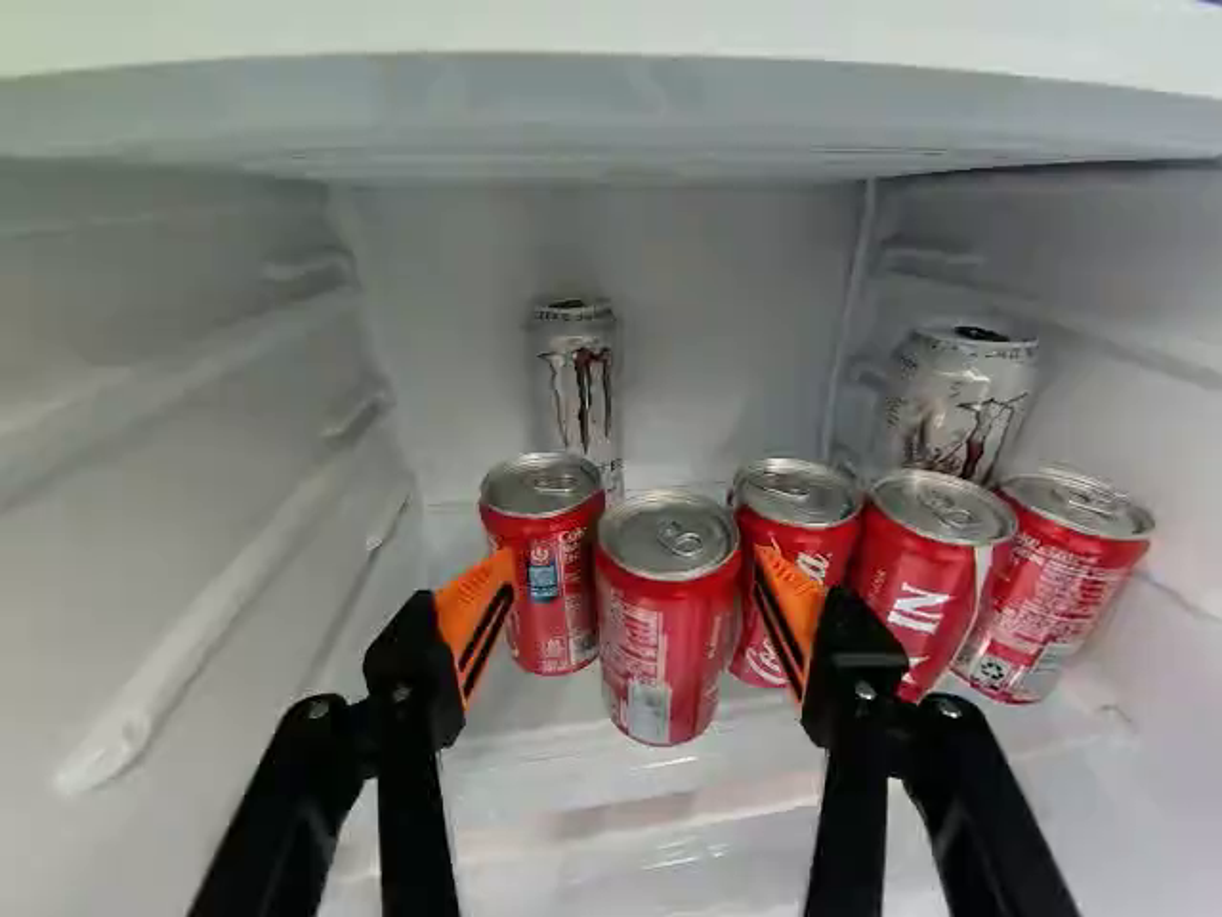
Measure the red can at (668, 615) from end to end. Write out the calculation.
True span ~ 10.9 cm
Opposite edges: (668, 491), (668, 744)
Span in the image = 744 - 491 = 253 px
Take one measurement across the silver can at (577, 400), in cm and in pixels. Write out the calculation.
True span ~ 5.7 cm
Opposite edges: (533, 403), (615, 399)
Span in the image = sqrt((615 - 533)**2 + (403 - 399)**2) = 82 px
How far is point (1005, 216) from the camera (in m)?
0.246
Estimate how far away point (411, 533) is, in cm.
36.7
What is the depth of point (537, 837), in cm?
17.5
